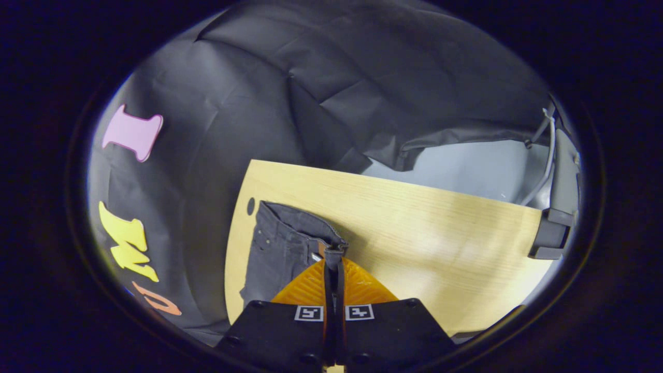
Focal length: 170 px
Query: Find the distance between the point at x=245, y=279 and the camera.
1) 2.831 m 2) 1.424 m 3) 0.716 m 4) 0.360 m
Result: 4
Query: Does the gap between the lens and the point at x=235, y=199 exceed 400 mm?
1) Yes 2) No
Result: 1
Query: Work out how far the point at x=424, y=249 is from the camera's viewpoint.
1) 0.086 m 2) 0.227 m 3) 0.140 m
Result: 3
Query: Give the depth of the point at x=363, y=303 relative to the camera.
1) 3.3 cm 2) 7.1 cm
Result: 2
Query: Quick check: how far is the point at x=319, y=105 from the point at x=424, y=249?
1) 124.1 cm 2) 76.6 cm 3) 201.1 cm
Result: 2
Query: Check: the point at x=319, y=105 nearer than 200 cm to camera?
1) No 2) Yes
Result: 2
